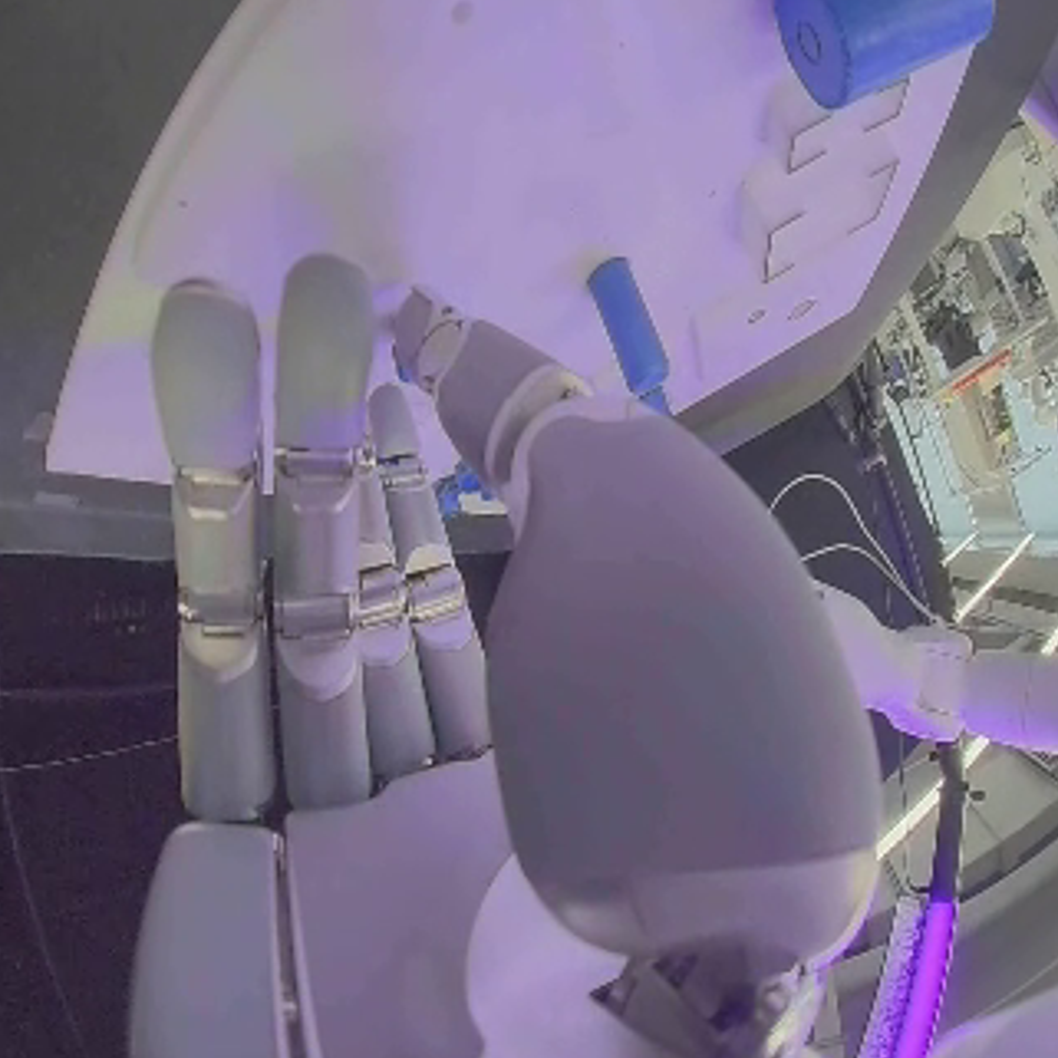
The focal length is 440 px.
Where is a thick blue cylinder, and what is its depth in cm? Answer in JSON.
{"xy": [621, 304], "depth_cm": 15.2}
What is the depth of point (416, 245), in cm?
13.0
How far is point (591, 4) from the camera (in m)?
0.081
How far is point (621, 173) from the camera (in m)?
0.131
